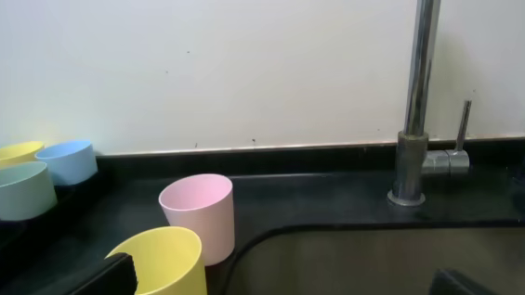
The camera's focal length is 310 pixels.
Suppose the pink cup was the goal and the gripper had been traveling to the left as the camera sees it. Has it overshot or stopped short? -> Stopped short
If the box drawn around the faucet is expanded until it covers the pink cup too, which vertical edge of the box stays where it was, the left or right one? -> Right
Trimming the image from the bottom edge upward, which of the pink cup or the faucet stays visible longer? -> The faucet
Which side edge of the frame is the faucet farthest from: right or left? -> Left
